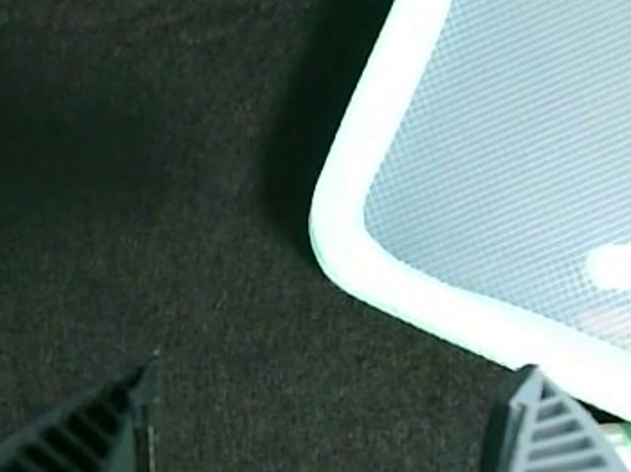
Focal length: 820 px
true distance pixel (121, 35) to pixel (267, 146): 46 mm.
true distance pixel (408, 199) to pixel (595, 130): 47 mm.
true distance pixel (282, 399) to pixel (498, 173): 79 mm.
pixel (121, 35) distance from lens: 201 mm.
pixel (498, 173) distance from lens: 209 mm.
